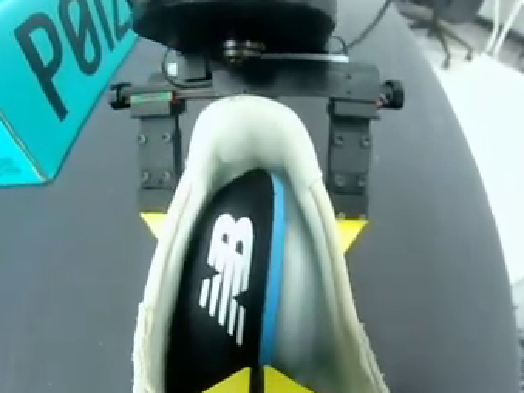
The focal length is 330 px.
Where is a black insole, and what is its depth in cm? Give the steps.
Pixel: (215, 336)
Edges: (182, 280), (265, 290)
Size in pixels = sqrt((265 - 182)^2 + (290 - 280)^2) = 84 px
Real size: about 3.4 cm
Depth = focal length * real size / size in pixels = 330 * 3.4 / 84 = 13.4 cm
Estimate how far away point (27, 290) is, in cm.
19.9
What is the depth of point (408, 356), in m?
0.181
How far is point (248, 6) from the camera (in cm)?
6.9
